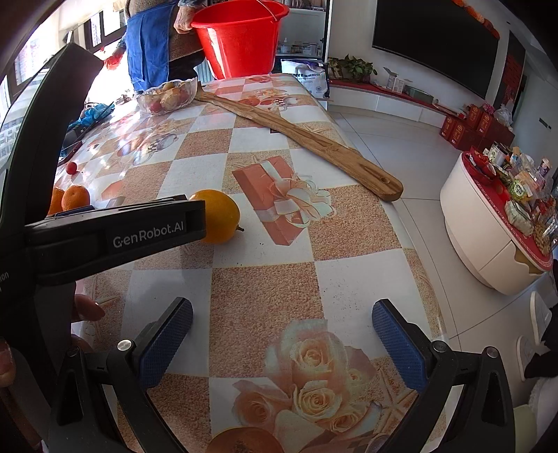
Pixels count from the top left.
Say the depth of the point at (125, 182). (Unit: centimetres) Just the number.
18.1
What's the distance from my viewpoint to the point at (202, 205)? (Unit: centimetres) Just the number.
9.7
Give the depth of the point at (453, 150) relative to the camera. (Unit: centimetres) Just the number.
151.3
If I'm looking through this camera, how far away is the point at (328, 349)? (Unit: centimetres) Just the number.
9.8
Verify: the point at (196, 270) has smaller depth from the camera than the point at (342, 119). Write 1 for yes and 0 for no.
1
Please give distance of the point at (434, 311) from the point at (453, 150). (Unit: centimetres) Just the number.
235.6
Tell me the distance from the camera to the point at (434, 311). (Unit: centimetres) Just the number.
10.4
